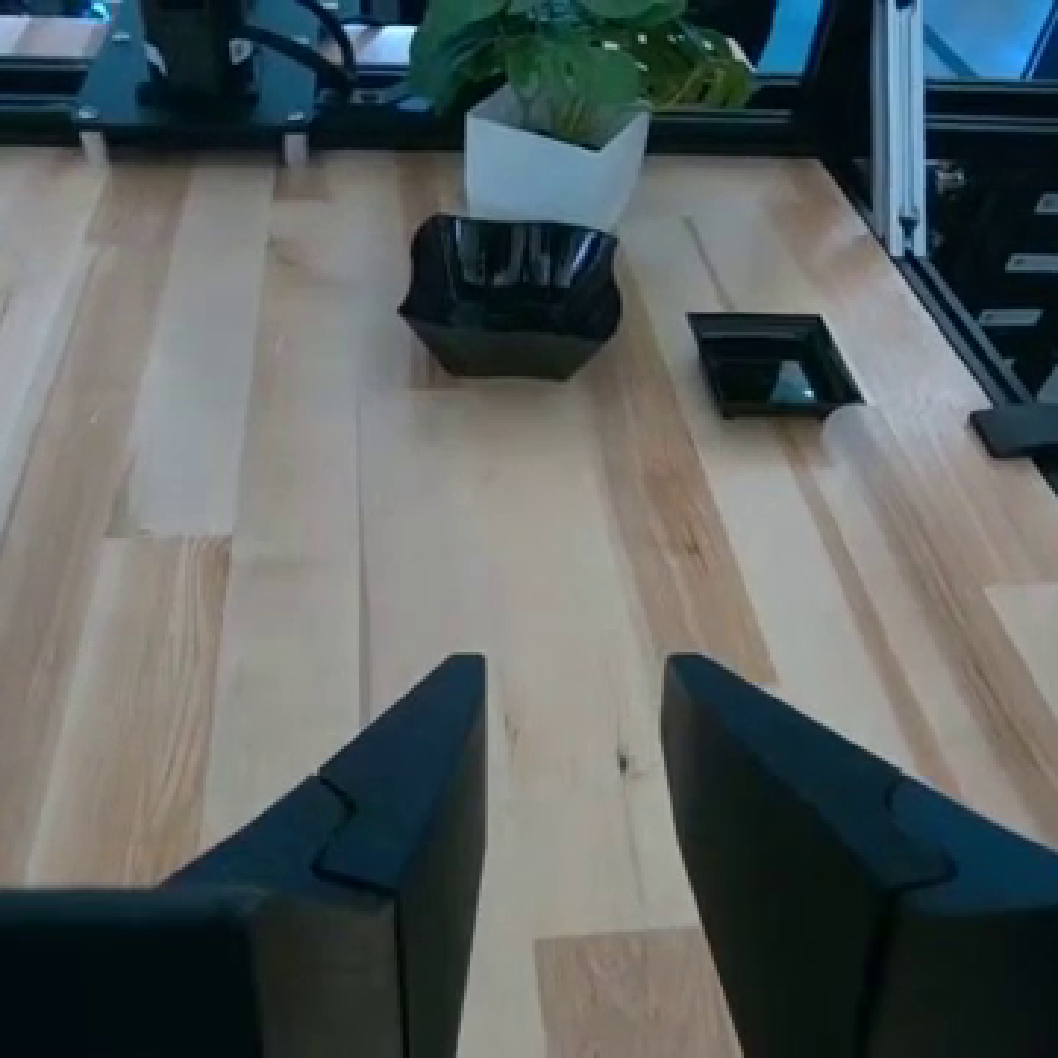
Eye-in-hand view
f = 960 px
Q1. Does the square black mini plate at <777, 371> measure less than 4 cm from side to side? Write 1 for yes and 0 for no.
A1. 0

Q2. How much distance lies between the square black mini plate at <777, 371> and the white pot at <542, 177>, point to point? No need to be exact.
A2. About 14 cm.

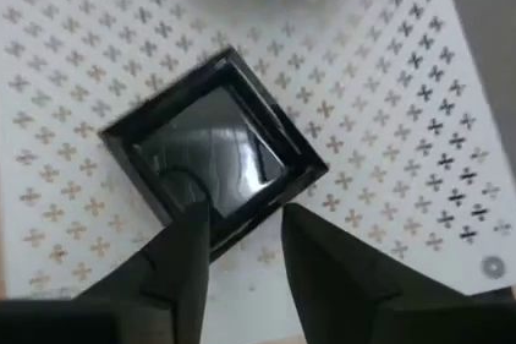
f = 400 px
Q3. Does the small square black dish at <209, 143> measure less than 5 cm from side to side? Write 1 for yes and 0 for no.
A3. 0

